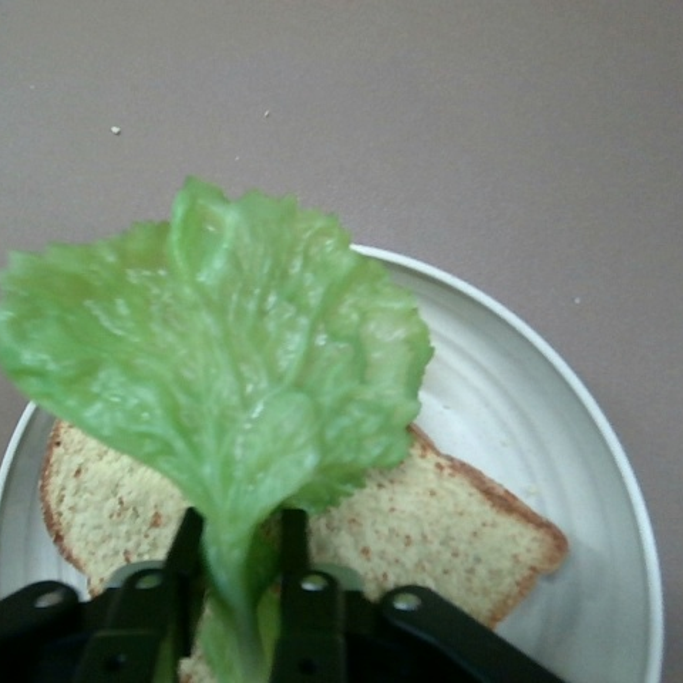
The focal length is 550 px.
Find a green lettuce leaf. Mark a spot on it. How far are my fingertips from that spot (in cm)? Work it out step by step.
Where the fingertips would meet: at (247, 544), depth ≈ 16.4 cm
Green lettuce leaf: at (221, 342), depth ≈ 13.3 cm
Ahead = object depth − fingertip depth = 13.3 − 16.4 = -3.1 cm
Right of the fingertips ≈ -0.4 cm
Down from the fingertips ≈ -6.0 cm
Total distance = √(ahead² + right² + down²) = √((-3.1)² + (-0.4)² + (-6.0)²) = 6.8 cm
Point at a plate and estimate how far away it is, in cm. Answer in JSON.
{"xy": [505, 406], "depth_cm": 16.4}
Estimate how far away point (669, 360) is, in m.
0.174
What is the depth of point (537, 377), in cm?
15.8
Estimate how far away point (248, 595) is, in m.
0.129
